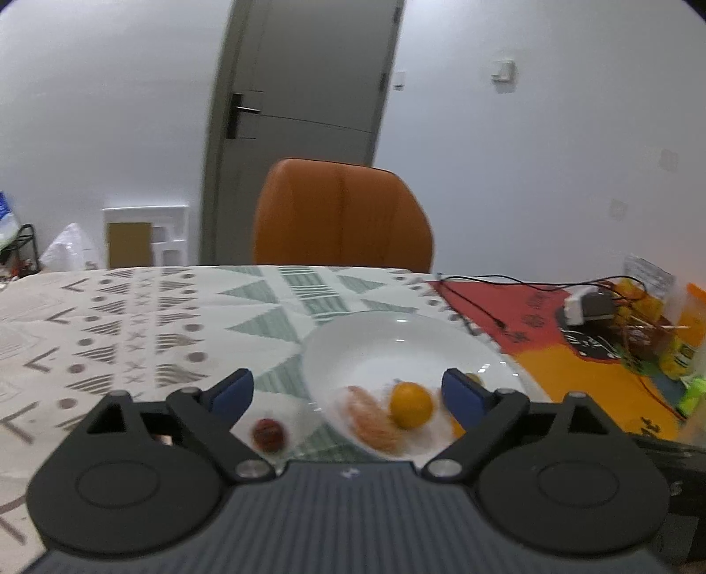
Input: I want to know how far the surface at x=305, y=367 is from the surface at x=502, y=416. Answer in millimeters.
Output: 191 millimeters
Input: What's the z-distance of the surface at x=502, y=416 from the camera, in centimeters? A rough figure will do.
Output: 8 centimeters
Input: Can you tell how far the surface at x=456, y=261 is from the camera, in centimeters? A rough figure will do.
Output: 119 centimeters
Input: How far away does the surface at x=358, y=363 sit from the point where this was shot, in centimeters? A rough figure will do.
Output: 31 centimeters
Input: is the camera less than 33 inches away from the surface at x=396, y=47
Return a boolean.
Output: False
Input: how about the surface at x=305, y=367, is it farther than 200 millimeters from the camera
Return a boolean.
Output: True
